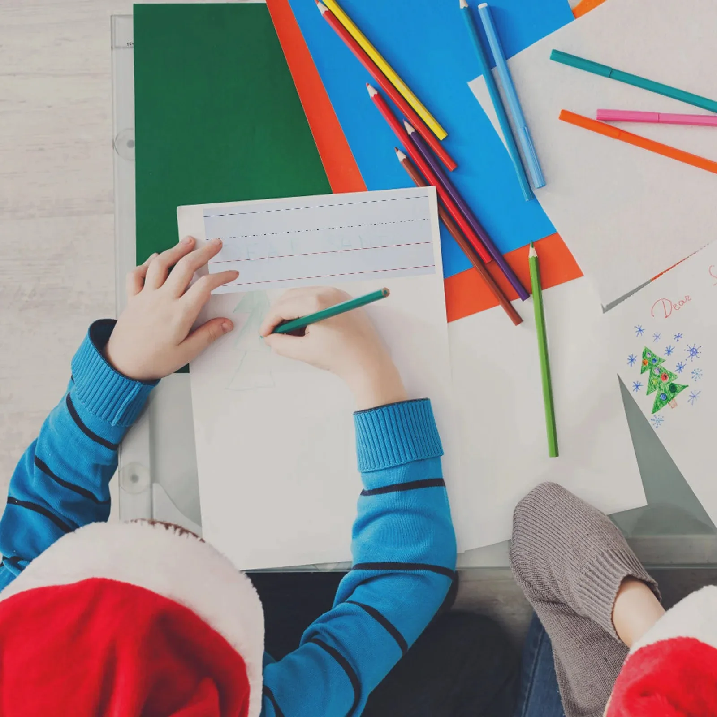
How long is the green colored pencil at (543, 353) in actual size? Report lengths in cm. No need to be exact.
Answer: 17 cm.
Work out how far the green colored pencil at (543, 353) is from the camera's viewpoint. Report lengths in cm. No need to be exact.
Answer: 77 cm.
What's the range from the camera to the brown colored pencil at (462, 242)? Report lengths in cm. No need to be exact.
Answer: 78 cm.
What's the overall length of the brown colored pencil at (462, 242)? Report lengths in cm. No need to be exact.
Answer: 17 cm.
